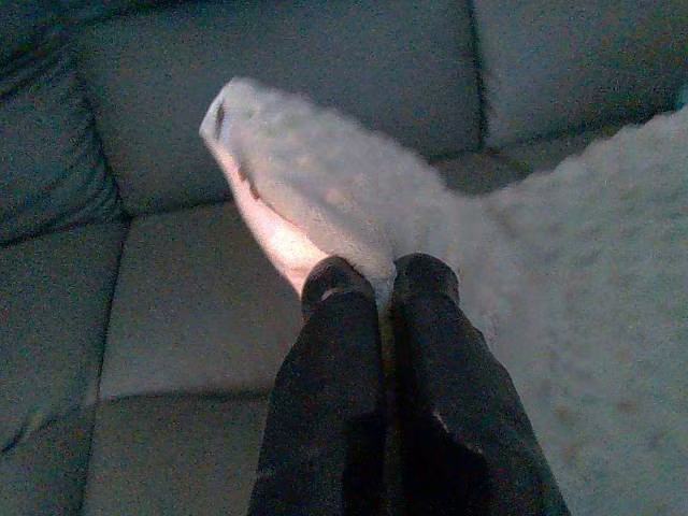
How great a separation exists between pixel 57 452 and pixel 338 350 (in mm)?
339

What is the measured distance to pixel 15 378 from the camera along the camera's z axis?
1.154 ft

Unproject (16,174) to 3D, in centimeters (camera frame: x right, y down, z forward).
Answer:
(-37.3, -9.4, 48.4)

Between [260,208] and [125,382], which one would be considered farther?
[125,382]

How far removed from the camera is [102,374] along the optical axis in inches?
14.02

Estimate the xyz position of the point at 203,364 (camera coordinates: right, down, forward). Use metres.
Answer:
(-0.118, 0.087, 0.354)

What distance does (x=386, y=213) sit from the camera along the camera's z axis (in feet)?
0.377

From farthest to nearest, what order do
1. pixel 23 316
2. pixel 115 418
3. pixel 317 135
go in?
pixel 23 316 → pixel 115 418 → pixel 317 135

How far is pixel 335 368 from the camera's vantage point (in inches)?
2.41

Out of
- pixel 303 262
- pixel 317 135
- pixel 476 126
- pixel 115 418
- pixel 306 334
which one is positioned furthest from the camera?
pixel 476 126

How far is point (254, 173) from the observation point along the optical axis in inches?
4.75

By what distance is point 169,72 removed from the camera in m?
0.505

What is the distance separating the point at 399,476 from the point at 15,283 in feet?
1.663

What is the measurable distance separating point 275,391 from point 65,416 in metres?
0.347

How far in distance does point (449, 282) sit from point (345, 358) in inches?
1.30

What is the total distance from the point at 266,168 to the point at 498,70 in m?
0.580

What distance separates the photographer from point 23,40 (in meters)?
0.466

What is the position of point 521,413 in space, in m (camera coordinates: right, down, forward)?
(0.024, 0.022, 0.061)

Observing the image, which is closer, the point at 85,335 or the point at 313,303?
the point at 313,303

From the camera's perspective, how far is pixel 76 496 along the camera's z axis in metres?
0.279

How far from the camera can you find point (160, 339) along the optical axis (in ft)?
1.242

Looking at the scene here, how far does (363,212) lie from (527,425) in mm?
62

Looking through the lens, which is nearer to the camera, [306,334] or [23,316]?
[306,334]
